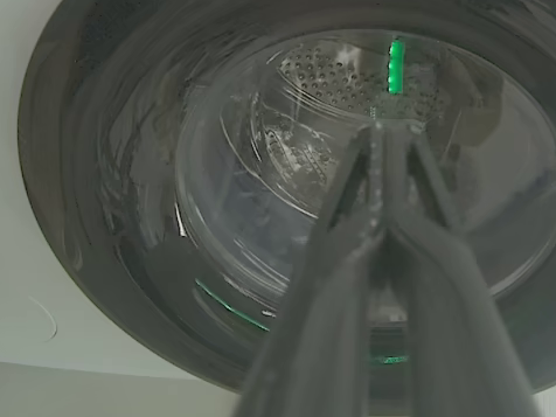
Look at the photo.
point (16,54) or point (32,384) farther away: Point (32,384).
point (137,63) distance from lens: 38.9 cm.
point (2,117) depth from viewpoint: 48.9 cm.
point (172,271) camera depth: 51.5 cm.
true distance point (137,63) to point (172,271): 19.2 cm.
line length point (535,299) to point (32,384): 66.3 cm.
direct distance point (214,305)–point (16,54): 25.4 cm.
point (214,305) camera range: 54.0 cm.
